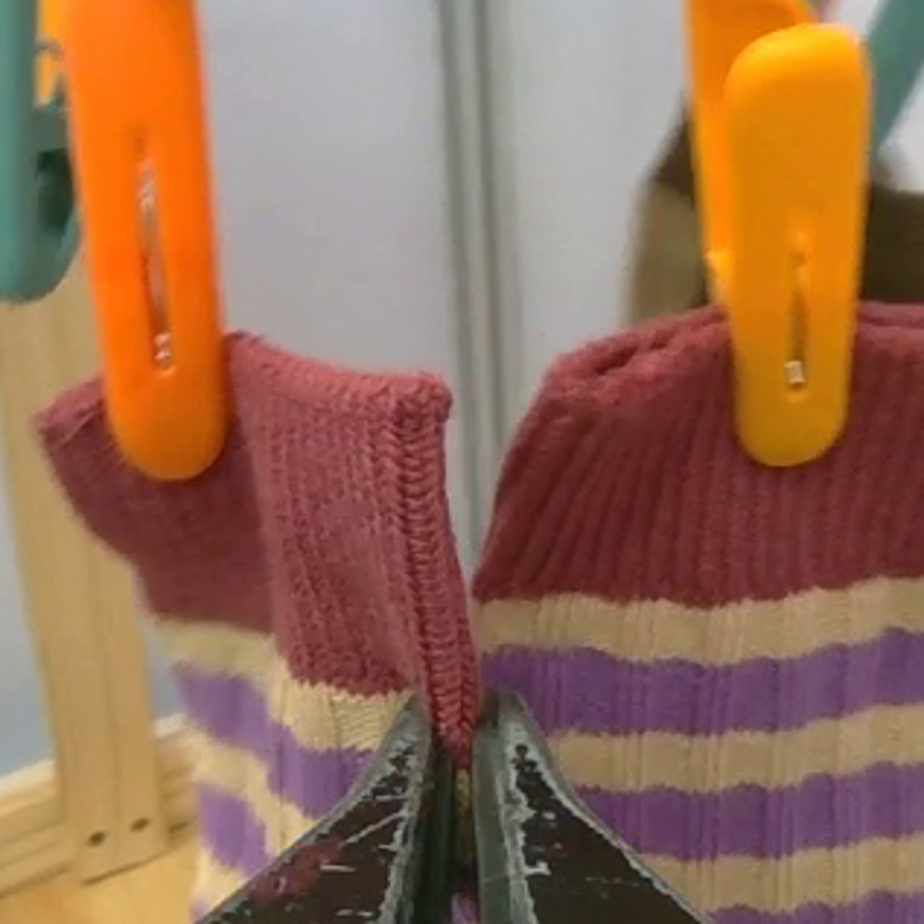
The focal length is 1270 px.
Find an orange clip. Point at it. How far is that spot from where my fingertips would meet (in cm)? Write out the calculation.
Where the fingertips would meet: at (471, 722), depth ~ 14.9 cm
Orange clip: at (129, 56), depth ~ 13.1 cm
Forward = object depth - fingertip depth = 13.1 - 14.9 = -1.8 cm
Right of the fingertips ~ -3.5 cm
Down from the fingertips ~ -7.2 cm
Total distance = sqrt(forward**2 + right**2 + down**2) = sqrt((-1.8)**2 + (-3.5)**2 + (-7.2)**2) = 8.2 cm
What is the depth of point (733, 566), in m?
0.168
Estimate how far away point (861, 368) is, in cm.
16.0
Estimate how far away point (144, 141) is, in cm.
13.5
